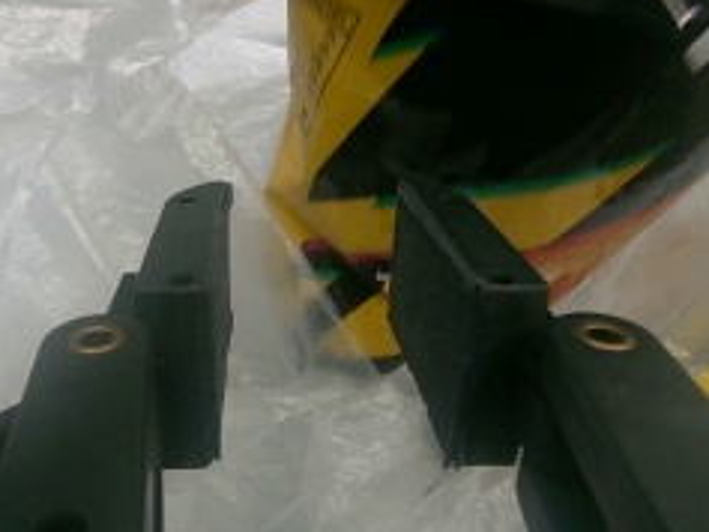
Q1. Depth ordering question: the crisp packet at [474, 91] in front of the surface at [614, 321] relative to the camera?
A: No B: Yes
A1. A

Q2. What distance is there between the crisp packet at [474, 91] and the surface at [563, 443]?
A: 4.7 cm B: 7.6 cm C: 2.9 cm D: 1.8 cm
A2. B

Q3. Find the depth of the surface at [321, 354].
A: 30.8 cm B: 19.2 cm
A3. B

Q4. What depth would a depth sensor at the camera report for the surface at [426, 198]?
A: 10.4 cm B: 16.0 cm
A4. A

